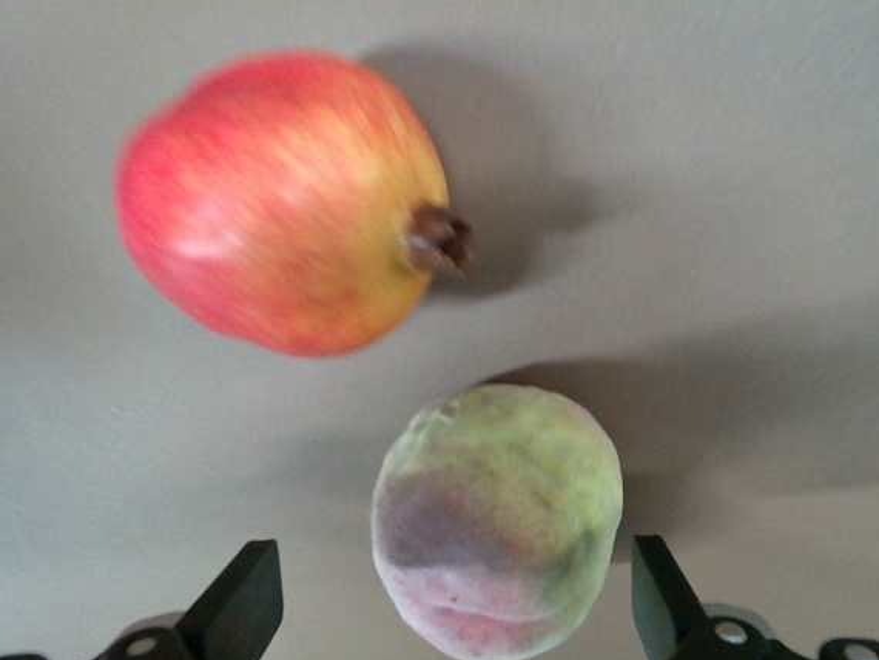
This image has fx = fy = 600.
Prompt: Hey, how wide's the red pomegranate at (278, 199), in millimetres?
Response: 71 mm

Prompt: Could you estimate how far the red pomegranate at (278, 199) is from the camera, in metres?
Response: 0.121 m

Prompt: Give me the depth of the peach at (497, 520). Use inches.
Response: 5.7 in

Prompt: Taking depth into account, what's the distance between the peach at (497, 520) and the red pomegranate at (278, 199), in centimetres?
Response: 8.8 cm

